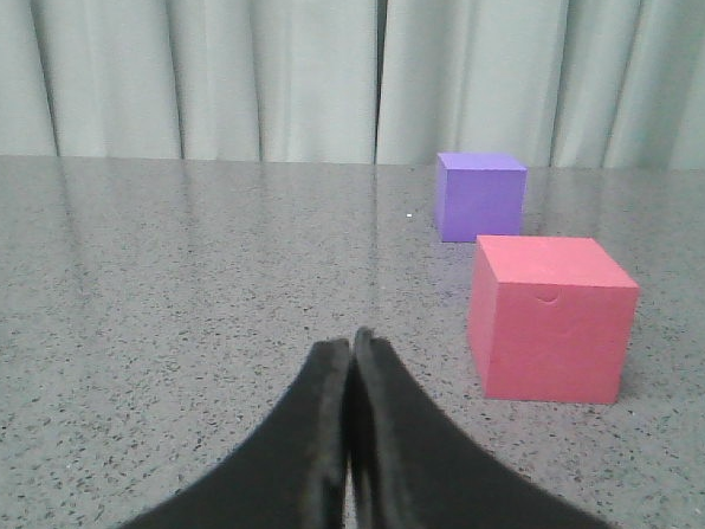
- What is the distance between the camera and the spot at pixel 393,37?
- 65.8 cm.
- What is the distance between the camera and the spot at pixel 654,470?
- 23.4 cm.
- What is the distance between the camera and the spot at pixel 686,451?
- 24.4 cm.
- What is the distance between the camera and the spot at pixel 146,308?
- 35.6 cm.
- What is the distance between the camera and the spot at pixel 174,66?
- 69.4 cm.
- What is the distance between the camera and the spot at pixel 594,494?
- 22.3 cm.
